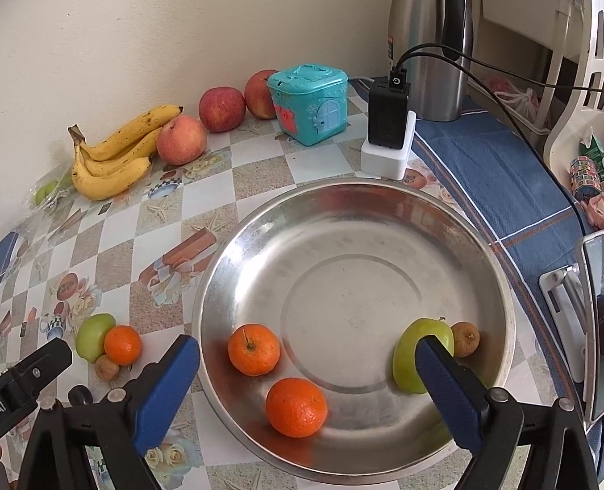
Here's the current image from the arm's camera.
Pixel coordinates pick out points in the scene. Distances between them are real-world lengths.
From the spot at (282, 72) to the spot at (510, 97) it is 427 millimetres.
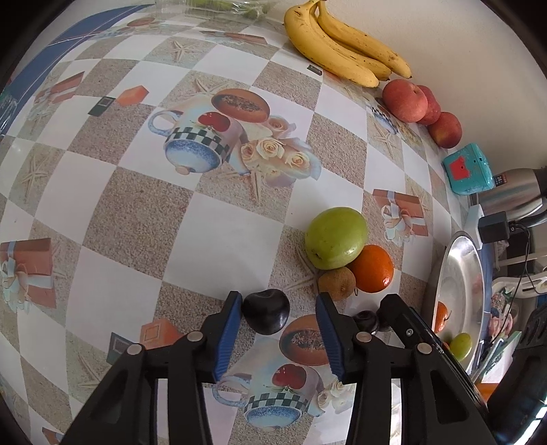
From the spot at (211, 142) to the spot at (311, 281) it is 126 millimetres.
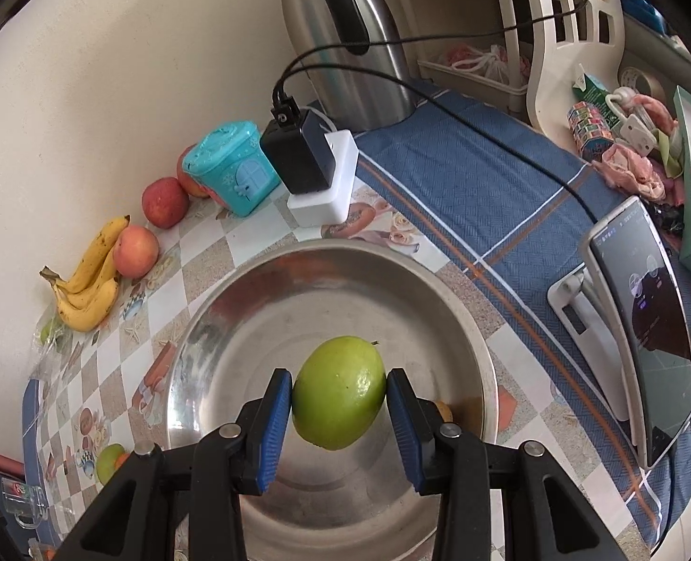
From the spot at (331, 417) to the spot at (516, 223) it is 202 millimetres.
